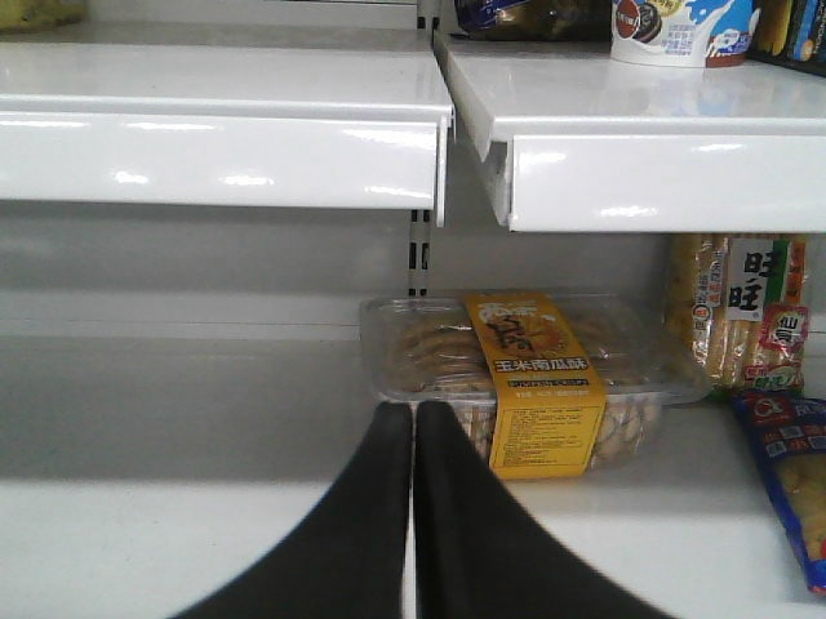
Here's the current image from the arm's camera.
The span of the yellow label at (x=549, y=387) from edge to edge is seven centimetres.
